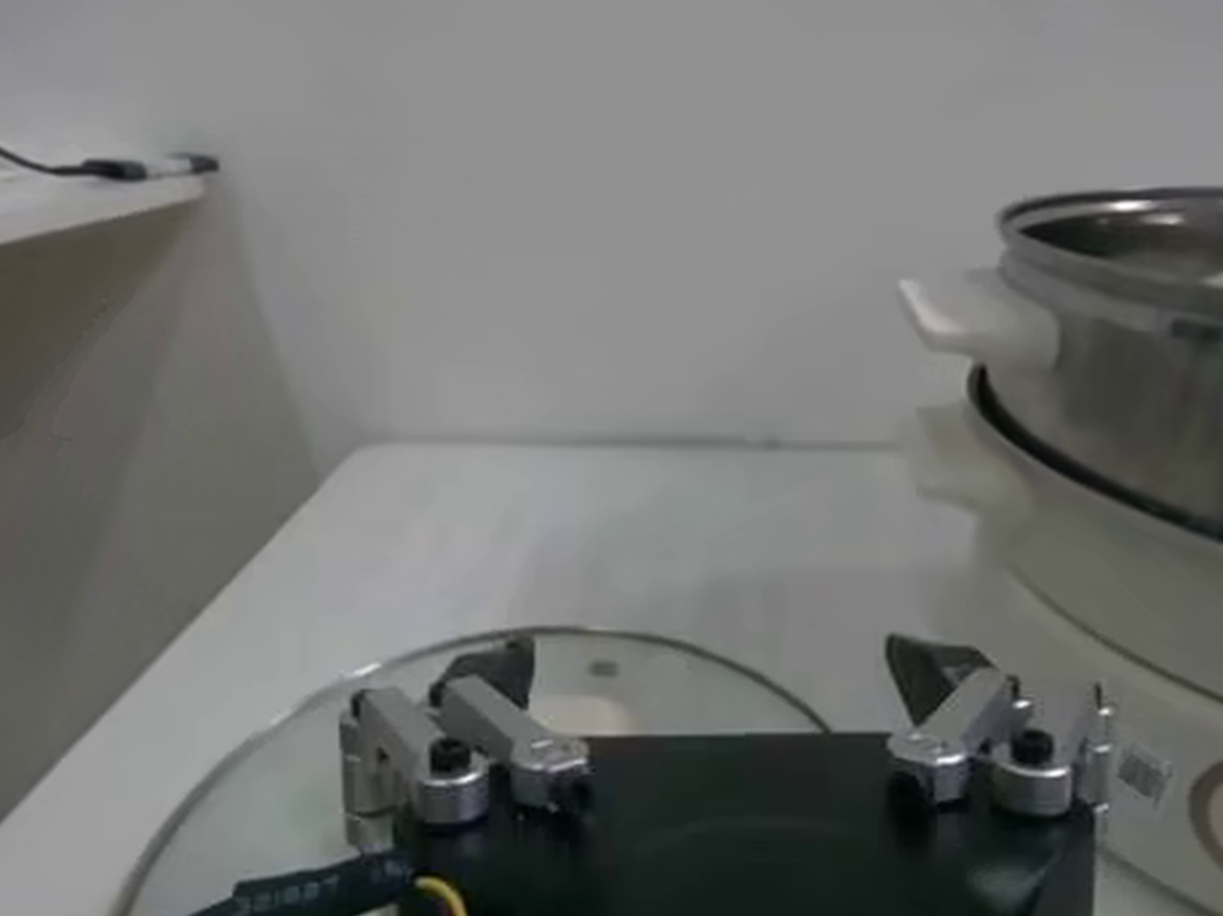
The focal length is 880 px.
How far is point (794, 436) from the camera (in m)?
0.69
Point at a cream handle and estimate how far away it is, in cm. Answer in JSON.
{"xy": [975, 319], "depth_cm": 31.3}
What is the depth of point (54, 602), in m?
0.79
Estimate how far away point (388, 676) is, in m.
0.43
